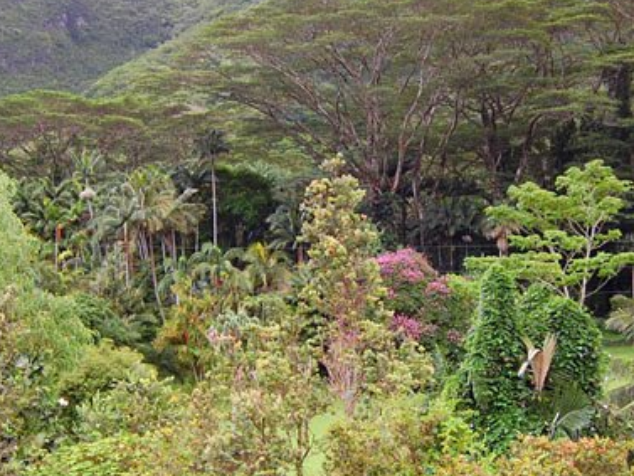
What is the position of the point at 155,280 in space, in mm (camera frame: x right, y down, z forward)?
(-5301, 1407, 29505)

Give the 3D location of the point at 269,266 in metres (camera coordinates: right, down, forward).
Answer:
(-1.53, 0.96, 29.35)

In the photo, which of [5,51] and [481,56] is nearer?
[481,56]

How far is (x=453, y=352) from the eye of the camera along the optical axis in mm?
23955

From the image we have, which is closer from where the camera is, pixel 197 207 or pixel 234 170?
pixel 197 207

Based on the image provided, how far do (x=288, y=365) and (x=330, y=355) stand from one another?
1592mm

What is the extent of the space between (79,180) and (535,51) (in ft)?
60.7

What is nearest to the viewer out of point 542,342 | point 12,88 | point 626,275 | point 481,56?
point 542,342

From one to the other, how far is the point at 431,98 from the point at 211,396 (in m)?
28.0

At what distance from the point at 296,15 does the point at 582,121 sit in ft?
45.7

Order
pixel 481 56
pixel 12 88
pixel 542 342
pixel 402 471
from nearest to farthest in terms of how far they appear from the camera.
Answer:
pixel 402 471, pixel 542 342, pixel 481 56, pixel 12 88

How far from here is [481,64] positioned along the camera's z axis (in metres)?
32.4

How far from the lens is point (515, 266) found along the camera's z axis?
24.9m

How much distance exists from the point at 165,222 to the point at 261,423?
2663cm

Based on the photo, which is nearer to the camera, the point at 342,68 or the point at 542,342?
the point at 542,342

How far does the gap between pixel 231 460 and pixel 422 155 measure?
30443 mm

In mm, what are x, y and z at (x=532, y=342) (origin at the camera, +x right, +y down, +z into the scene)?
(3268, 1582, 13271)

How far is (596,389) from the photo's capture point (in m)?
13.6

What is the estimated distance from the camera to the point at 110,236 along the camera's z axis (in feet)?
105

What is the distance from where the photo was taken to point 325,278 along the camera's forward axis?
8.75 meters

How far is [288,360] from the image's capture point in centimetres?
747

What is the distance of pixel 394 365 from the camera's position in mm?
7970

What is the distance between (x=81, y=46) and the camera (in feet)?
262
